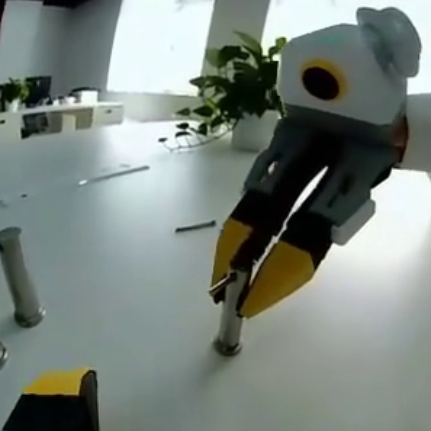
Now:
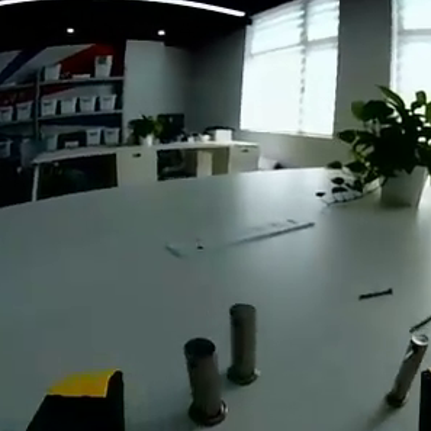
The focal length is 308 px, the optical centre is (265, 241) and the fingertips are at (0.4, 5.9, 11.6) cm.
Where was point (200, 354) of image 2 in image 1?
out of view
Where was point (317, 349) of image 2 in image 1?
[113, 284]
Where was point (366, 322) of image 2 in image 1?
[178, 255]
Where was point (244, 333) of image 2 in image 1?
[11, 262]
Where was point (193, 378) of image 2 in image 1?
out of view
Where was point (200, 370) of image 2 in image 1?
out of view
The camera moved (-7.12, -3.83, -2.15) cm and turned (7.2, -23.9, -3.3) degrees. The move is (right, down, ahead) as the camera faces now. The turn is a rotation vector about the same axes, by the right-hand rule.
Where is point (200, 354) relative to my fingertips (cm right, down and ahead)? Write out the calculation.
Match in image 1: out of view, so can't triangulate
Estimated depth ≈ 16.5 cm
Right of the camera ≈ -3.7 cm
Down from the camera ≈ 6.5 cm
From the fingertips = (right, down, depth) − fingertips = (-3.7, 6.5, 16.5) − (0.4, 5.9, 11.6) = (-4.1, 0.6, 4.9) cm
Between the fingers? no
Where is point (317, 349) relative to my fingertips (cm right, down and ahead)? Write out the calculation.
Match in image 1: (113, 284)
Lens distortion: too large to triangulate
Estimated depth ≈ 26.7 cm
Right of the camera ≈ 4.7 cm
Down from the camera ≈ 9.9 cm
From the fingertips = (right, down, depth) − fingertips = (4.7, 9.9, 26.7) − (0.4, 5.9, 11.6) = (4.3, 4.0, 15.1) cm
Between the fingers? no
